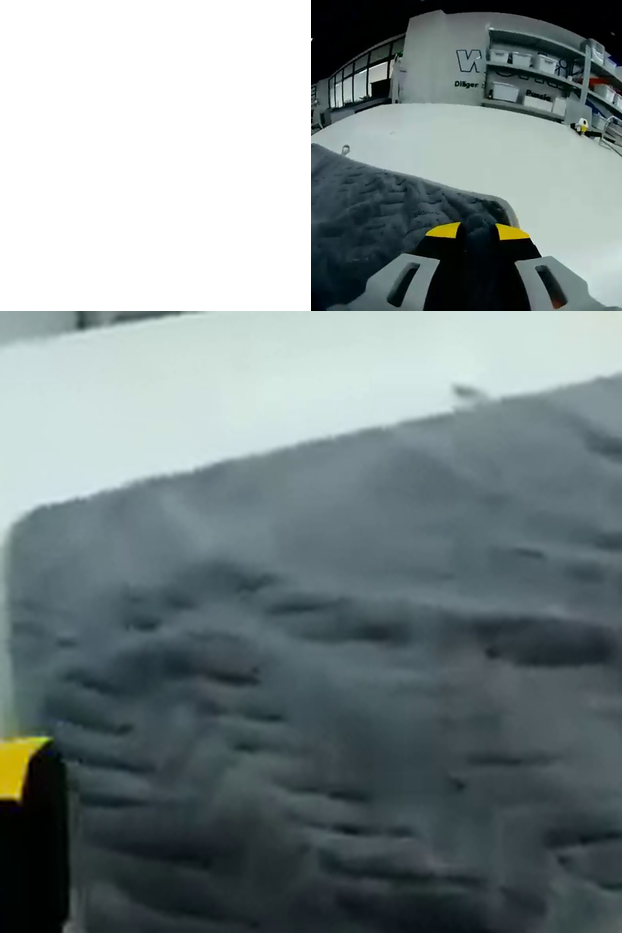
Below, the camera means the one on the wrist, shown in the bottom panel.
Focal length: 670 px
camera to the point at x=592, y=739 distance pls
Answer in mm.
182 millimeters
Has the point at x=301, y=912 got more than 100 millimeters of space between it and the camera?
yes
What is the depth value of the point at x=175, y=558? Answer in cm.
29.3 centimeters
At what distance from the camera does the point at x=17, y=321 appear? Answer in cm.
228.5 centimeters
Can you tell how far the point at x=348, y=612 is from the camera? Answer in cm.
24.9 centimeters
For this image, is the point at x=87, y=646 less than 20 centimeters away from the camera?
no
